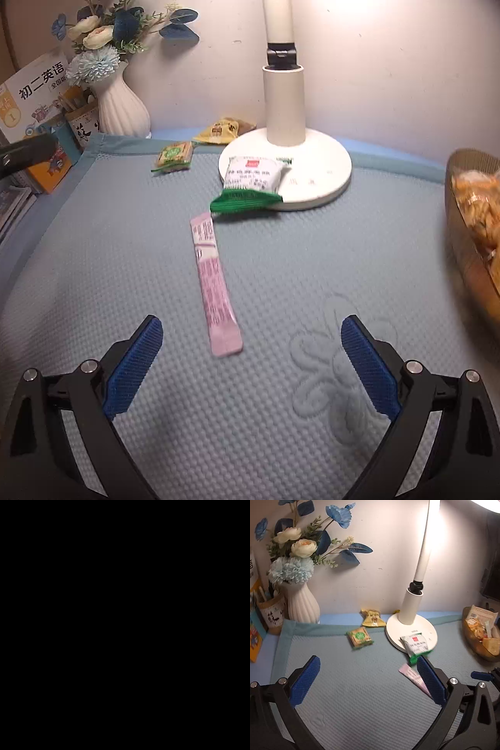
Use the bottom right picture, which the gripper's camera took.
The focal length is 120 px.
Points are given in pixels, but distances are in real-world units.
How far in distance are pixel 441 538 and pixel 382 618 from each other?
337 mm

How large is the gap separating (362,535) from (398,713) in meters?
0.402

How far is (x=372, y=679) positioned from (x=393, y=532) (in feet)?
1.173

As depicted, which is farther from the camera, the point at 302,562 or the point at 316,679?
the point at 316,679

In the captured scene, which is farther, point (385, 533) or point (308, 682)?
point (385, 533)

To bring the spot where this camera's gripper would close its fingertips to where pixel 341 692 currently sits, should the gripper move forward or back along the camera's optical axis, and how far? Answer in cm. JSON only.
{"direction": "forward", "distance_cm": 6.8}

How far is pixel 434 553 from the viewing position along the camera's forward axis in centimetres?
29.0

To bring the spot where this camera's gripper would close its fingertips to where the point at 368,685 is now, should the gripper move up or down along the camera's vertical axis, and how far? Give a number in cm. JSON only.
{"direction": "down", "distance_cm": 8.8}

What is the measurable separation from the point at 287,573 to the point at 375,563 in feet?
0.743

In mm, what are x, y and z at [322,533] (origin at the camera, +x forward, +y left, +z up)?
(164, 101, 182)

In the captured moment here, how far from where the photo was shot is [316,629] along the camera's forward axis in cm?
28.8

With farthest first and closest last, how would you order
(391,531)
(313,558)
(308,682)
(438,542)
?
1. (438,542)
2. (391,531)
3. (313,558)
4. (308,682)

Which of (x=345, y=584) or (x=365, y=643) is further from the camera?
(x=345, y=584)

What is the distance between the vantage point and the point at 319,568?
0.889 feet

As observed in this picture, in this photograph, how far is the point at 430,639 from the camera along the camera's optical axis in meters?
0.306

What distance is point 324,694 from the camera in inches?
7.40

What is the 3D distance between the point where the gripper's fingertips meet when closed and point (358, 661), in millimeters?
137

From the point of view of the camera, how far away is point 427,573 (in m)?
0.334

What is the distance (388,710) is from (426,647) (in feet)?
0.522

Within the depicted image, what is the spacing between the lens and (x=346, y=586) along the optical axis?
32.6 centimetres

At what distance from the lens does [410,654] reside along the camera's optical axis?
256 mm

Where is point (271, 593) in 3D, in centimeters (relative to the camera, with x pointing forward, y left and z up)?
(23.2, 29.3, 9.0)

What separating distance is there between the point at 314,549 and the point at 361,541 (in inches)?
5.18

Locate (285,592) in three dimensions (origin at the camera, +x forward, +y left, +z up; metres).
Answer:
(0.270, 0.266, 0.097)

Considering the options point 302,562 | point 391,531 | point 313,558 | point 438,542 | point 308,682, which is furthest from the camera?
point 438,542

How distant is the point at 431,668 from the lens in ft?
0.272

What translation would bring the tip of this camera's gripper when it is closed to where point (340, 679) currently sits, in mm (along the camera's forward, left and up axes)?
(88, 61, -79)
